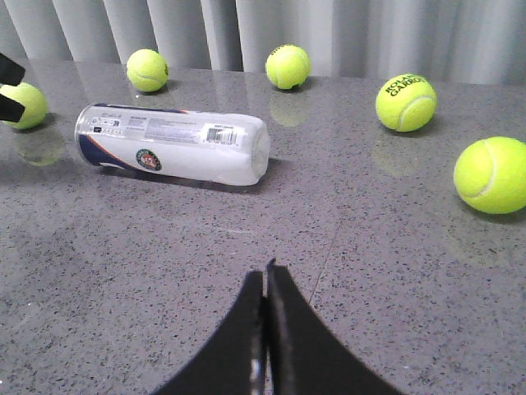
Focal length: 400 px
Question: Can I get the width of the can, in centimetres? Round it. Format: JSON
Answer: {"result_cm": 7}

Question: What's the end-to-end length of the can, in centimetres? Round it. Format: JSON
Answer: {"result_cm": 20}

